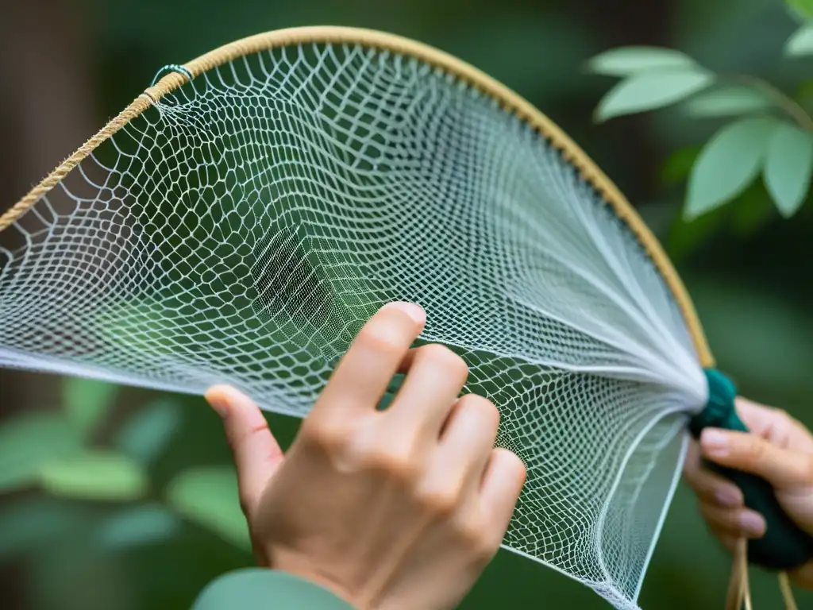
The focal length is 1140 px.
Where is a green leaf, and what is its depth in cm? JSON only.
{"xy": [652, 91], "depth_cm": 61.0}
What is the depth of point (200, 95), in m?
0.44
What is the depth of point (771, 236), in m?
0.83
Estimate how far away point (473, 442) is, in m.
0.40
